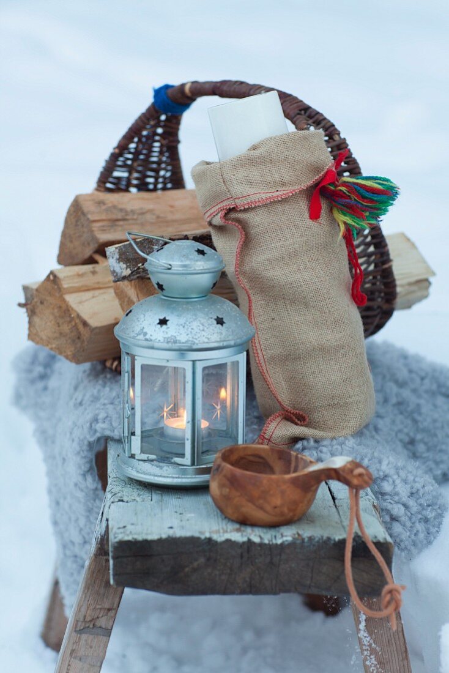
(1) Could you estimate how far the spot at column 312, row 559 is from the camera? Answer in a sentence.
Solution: I'd say 87.1 cm.
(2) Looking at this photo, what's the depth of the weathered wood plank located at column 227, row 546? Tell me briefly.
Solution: About 86.8 cm.
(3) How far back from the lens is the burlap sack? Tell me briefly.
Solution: Roughly 104.8 cm.
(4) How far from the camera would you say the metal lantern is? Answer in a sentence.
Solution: I'd say 97.9 cm.
